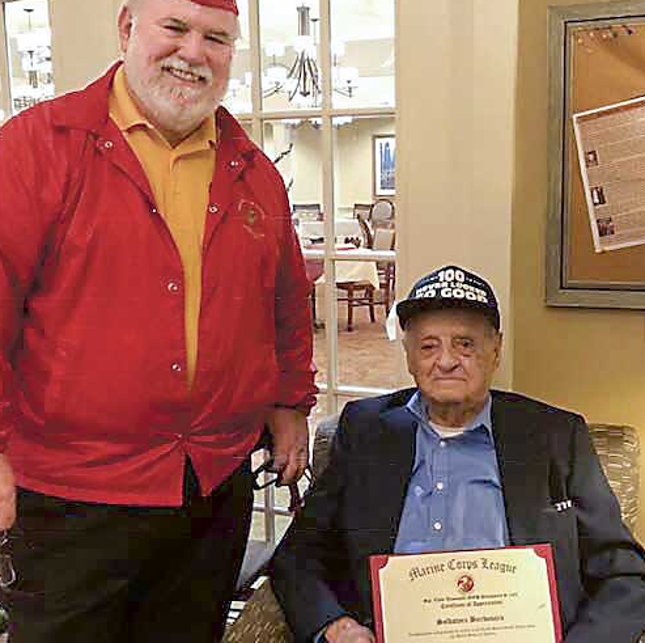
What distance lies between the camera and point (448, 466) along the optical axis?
1.67 metres

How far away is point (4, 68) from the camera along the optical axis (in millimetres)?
2461

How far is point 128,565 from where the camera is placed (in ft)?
5.06

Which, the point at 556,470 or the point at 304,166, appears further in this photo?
the point at 304,166

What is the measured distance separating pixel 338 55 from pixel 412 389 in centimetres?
80

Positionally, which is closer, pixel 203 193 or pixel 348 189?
pixel 203 193

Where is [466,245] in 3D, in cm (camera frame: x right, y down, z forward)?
(30, -16, 205)

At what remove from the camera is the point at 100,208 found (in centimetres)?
145

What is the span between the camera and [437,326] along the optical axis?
1.68 meters

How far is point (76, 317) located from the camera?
1451mm

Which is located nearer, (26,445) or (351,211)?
(26,445)

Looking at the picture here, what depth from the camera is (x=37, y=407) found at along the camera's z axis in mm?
1470

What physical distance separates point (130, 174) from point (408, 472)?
69cm

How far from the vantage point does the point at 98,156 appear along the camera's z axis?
1.47 meters

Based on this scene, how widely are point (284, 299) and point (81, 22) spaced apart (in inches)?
39.2

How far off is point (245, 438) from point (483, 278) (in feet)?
2.19

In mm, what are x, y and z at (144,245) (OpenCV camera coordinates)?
(-270, -115, 1468)

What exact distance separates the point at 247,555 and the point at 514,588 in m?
0.98

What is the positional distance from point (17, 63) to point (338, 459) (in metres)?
1.39

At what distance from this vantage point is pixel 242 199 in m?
1.60

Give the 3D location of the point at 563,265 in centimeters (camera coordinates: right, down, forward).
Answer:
(49, -11, 198)
